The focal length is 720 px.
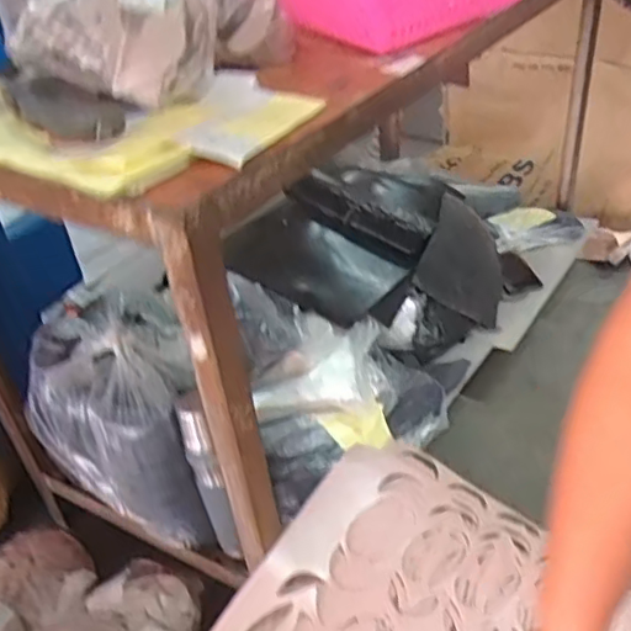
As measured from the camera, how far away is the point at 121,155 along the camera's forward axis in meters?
0.74

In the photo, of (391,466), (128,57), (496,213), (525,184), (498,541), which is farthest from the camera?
(525,184)

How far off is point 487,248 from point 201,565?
33.24 inches

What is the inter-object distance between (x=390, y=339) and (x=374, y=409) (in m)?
0.17

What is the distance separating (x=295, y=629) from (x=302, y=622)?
0.01 m

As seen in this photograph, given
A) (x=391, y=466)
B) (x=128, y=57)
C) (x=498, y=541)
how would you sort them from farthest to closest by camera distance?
(x=391, y=466)
(x=498, y=541)
(x=128, y=57)

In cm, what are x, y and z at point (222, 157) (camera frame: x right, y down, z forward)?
(-9.2, -15.8, 75.1)

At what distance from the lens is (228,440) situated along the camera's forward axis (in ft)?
2.61

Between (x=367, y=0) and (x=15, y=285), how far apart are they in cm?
71.7

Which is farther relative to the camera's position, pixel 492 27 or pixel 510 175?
pixel 510 175

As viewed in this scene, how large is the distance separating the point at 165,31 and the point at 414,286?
640 mm

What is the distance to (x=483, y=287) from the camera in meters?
1.40

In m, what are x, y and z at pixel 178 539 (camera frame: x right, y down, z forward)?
(-0.198, 0.324, 1.033)

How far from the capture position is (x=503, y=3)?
3.515ft

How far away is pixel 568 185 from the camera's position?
1.70 metres

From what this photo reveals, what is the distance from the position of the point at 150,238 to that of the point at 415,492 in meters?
0.54

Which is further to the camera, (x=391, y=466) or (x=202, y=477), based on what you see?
(x=391, y=466)

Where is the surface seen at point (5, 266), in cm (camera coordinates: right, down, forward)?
(-49.1, -7.4, 119.5)

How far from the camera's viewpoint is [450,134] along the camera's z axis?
2234 millimetres

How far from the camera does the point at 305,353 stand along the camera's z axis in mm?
1102

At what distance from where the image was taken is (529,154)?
204.0 cm

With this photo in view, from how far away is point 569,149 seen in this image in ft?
5.54
